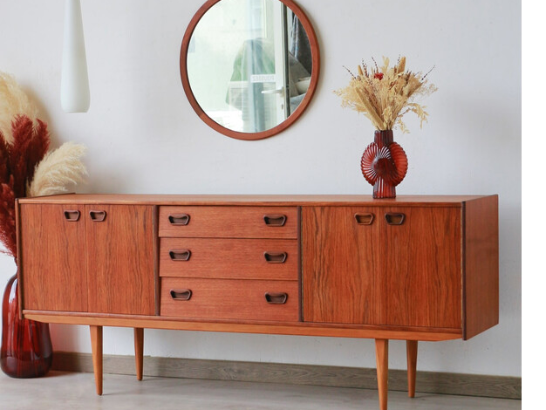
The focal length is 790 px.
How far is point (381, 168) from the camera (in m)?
2.96
